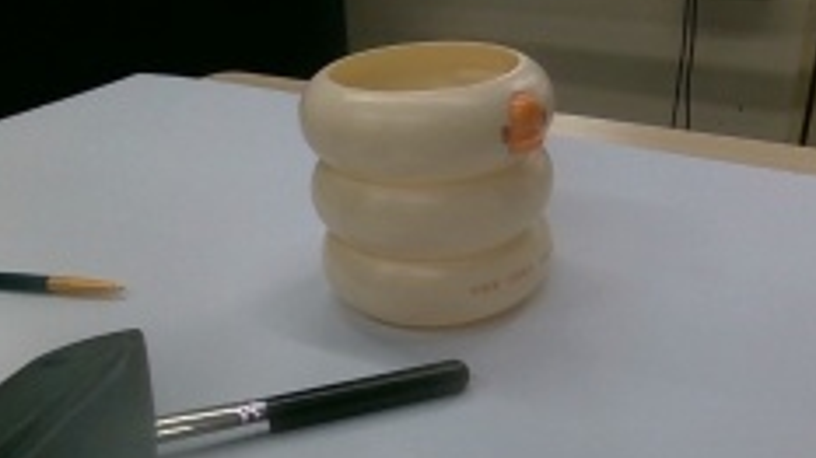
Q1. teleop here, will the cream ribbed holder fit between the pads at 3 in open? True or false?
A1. False.

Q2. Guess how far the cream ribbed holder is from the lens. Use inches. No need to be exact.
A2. From the look of it, the cream ribbed holder is 11 in from the camera.

